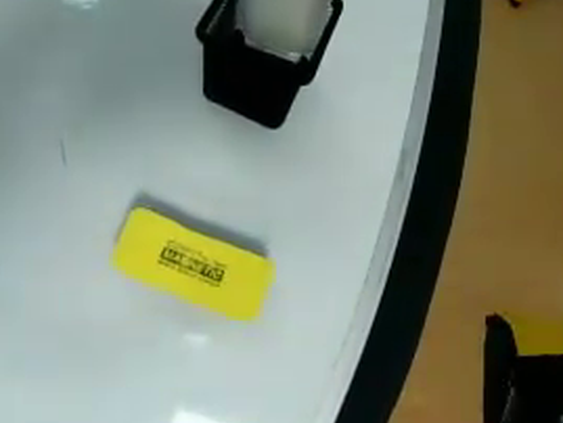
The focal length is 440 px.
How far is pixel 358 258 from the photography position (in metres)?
0.350

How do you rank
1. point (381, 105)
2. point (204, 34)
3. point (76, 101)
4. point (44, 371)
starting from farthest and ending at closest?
point (381, 105) → point (76, 101) → point (44, 371) → point (204, 34)

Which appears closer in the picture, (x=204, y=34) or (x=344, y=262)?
(x=204, y=34)

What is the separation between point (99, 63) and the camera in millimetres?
335

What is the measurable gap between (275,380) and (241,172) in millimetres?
165

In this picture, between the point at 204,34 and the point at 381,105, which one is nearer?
the point at 204,34

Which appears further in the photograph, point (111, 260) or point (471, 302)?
point (471, 302)

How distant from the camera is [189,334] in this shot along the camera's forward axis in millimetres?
319

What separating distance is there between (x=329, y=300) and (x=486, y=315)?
108.9 centimetres

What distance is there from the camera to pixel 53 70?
1.072ft

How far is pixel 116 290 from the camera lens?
1.030 feet

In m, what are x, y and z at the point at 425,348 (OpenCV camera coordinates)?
(0.412, 0.401, 1.176)

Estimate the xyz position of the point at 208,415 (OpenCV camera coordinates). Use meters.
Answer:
(-0.051, 0.159, 0.312)

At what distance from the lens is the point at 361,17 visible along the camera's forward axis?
1.264 ft

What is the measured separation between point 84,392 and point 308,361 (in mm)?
173

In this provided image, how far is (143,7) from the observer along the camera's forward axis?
13.75 inches

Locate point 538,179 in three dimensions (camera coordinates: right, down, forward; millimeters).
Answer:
(882, -71, 1327)

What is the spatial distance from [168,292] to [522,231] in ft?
4.289

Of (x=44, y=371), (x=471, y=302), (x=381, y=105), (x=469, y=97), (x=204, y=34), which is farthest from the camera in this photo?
(x=471, y=302)

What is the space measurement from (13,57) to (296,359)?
349 millimetres

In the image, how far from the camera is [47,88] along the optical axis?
32.4cm

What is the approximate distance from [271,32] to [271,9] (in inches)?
0.76

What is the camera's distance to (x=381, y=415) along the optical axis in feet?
1.111
